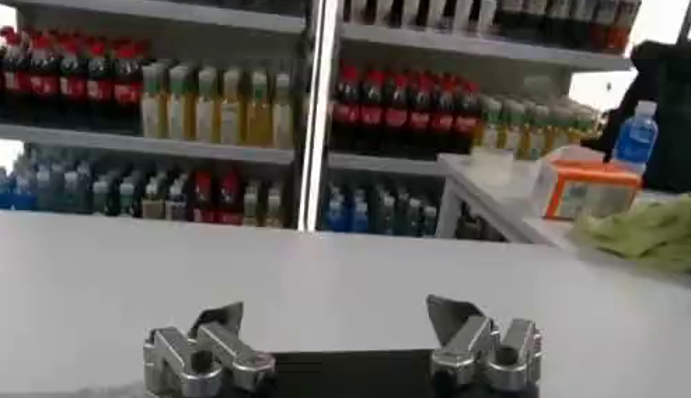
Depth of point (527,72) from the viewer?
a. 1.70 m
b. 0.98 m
a. 1.70 m
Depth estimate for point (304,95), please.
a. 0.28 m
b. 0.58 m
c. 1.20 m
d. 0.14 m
c. 1.20 m
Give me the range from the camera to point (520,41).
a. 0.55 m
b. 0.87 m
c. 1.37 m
c. 1.37 m
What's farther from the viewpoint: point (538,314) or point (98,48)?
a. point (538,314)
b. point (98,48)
b. point (98,48)
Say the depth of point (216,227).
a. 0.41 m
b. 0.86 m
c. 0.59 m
c. 0.59 m
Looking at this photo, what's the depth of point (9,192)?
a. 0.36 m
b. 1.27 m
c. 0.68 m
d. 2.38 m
b. 1.27 m
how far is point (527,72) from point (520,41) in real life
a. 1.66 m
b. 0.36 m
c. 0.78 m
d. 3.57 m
b. 0.36 m
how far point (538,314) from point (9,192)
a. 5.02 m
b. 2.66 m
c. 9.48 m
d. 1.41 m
d. 1.41 m
